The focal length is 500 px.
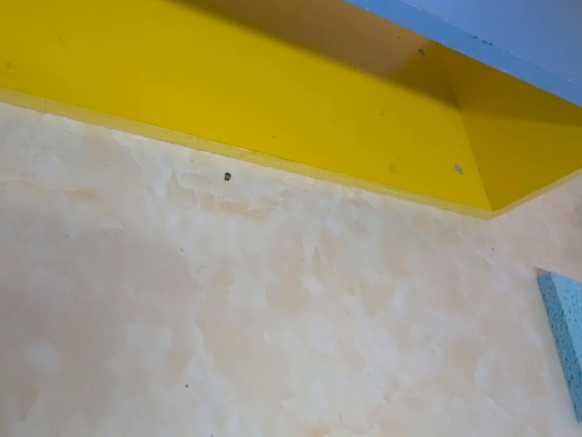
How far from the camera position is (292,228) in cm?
34.6

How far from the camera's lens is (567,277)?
534mm

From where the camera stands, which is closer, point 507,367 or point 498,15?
point 498,15

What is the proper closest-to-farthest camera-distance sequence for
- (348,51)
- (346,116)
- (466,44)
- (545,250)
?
(466,44)
(346,116)
(348,51)
(545,250)

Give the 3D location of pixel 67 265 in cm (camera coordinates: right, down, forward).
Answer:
(-11.6, 2.3, 24.4)

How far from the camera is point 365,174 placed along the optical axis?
0.397m

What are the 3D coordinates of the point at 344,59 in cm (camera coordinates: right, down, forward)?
(4.3, -13.0, 44.6)

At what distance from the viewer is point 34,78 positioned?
10.29 inches

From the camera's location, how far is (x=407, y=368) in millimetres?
357

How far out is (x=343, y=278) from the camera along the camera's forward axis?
355 mm

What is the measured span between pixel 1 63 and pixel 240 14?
0.629ft

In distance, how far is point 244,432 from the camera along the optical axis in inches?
10.50

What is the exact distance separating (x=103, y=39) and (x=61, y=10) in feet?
0.096

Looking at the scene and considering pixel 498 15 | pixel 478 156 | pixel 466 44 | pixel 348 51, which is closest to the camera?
pixel 466 44

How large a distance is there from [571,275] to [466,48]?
13.54 inches

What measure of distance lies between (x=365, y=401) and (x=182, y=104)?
0.210m

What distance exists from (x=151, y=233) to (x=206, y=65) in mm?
128

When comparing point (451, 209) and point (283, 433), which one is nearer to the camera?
point (283, 433)

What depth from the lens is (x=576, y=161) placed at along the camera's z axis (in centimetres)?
43.0

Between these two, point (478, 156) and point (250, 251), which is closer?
point (250, 251)

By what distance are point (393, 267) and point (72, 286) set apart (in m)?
0.237

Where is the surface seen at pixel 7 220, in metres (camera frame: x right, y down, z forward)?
(-0.144, 0.001, 0.234)

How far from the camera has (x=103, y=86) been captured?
0.287 m
